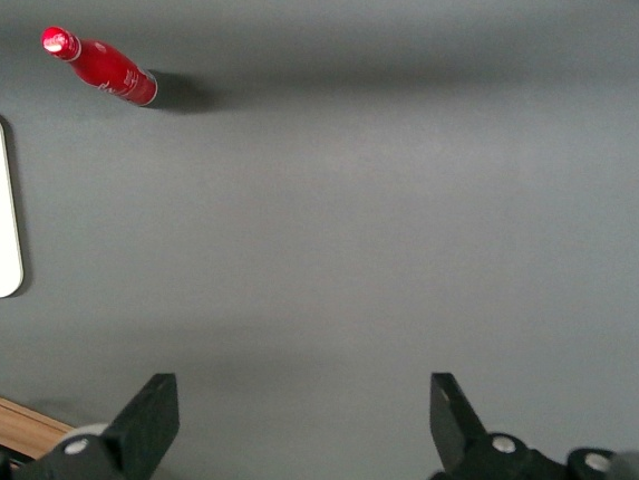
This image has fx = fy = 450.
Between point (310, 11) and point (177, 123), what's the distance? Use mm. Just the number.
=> 217
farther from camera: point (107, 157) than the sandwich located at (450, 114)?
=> no sandwich in this image
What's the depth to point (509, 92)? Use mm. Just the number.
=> 563
